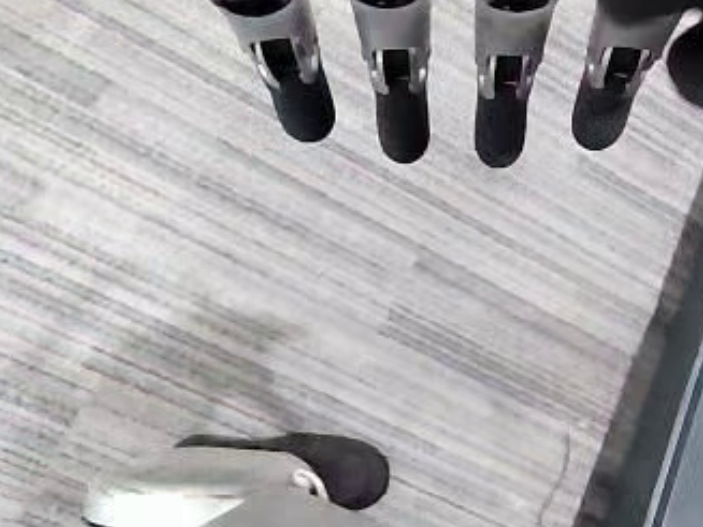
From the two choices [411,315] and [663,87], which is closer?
[411,315]

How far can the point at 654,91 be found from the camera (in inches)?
26.87

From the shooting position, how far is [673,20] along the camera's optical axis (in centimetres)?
10.5

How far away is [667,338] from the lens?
61.8 cm

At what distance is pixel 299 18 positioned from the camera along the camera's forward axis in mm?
139

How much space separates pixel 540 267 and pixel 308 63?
20.27 inches

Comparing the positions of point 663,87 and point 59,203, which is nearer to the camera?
point 59,203

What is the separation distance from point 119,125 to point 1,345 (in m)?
0.20

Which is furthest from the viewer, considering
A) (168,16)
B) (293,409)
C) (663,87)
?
(663,87)

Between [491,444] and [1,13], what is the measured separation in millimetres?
552

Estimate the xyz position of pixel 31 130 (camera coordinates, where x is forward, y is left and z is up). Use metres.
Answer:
(0.600, 0.252, 0.105)

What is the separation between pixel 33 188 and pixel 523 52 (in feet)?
1.75

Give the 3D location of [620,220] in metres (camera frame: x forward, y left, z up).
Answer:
(0.646, -0.280, 0.046)

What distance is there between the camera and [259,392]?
0.58m

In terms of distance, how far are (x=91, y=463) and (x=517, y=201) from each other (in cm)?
43.6

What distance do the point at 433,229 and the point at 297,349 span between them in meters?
0.17

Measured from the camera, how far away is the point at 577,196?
646mm

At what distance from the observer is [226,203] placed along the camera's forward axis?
60.6 cm

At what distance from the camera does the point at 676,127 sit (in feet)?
2.22

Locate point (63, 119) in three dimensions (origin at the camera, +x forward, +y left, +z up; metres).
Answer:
(0.604, 0.230, 0.116)

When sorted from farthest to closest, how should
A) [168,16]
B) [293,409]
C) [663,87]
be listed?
[663,87]
[168,16]
[293,409]

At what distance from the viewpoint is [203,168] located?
609 millimetres
